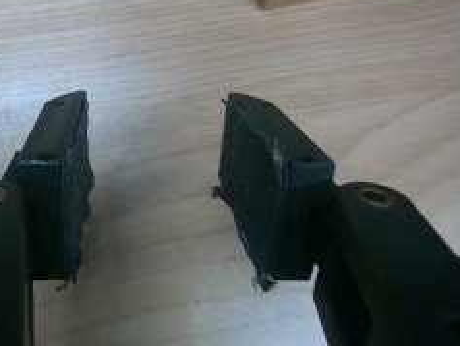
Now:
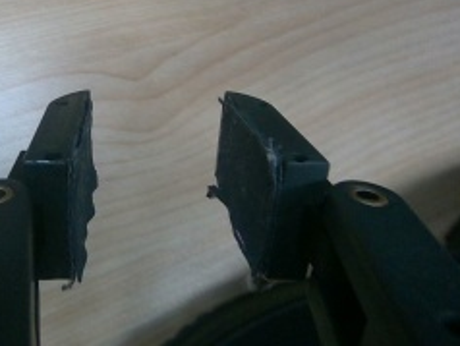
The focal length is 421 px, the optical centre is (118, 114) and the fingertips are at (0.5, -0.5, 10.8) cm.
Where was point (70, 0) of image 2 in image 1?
[233, 35]
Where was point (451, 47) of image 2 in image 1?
out of view
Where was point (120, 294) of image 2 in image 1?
out of view
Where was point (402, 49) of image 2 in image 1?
out of view
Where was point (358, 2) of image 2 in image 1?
out of view
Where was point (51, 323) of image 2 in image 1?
out of view
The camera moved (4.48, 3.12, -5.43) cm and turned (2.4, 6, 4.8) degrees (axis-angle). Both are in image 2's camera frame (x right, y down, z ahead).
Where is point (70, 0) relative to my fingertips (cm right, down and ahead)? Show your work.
Same point in image 1: (233, 35)
Lens distortion: small
Corrected for the turn = (233, 35) rotated by (-2.4, -6, -4.8) degrees = (180, 47)
Shift in x = 180 - 70 = 110 px
Pixels from centre = 180 - 118 = 62 px
Depth = (focal length * move right - pixels from centre * move ahead) / shift = (421 * 4.48 - 62 * (-5.43)) / 110 = (1886.08 - (-336.66)) / 110 = 2222.74 / 110 = 20.2 cm
Right of the camera = (x - centre x) * depth / focal length = (70 - 118) * 20.2 / 421 = -2.3 cm
Down from the camera = (y - centre y) * depth / focal length = (0 - 114) * 20.2 / 421 = -5.5 cm
Offset = (right, down, depth) - fingertips = (-2.3, -5.5, 20.2) - (0.5, -0.5, 10.8) = (-2.8, -5.0, 9.4) cm
Between the fingers? no
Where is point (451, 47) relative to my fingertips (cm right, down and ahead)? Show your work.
Same point in image 1: out of view, so can't triangulate
Depth by eye: about 21.7 cm
Right of the camera: about 17.4 cm
Down from the camera: about -3.5 cm
Offset = (right, down, depth) - fingertips = (17.4, -3.5, 21.7) - (0.5, -0.5, 10.8) = (16.9, -3.0, 10.9) cm
Between the fingers? no
